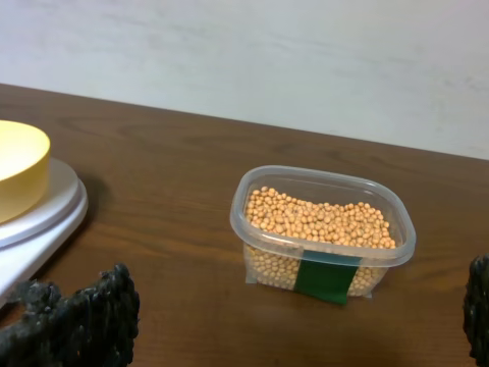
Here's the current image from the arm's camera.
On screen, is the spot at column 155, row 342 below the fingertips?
yes
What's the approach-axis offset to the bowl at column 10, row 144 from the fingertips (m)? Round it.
0.22
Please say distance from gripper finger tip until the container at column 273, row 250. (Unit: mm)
156
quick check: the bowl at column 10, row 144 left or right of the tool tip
left
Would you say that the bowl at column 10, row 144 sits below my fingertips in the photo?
no
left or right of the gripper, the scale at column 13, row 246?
left
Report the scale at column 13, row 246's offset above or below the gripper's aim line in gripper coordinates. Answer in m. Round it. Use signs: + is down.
0.09
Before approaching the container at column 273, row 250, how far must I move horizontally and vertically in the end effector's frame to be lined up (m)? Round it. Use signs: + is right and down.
[-0.02, 0.08]
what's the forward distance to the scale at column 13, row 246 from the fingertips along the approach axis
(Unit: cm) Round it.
15
